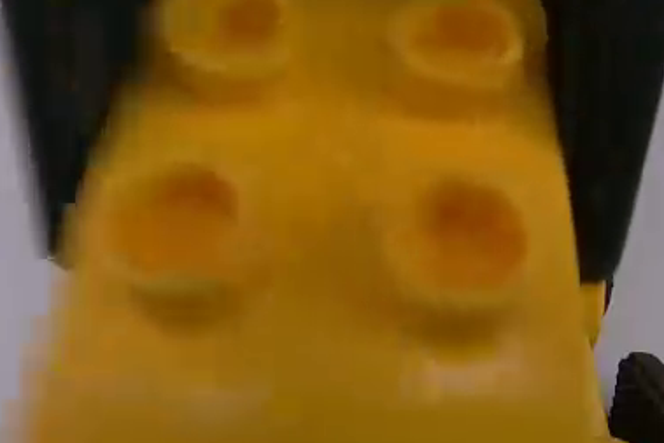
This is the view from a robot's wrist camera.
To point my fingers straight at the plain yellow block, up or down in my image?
up
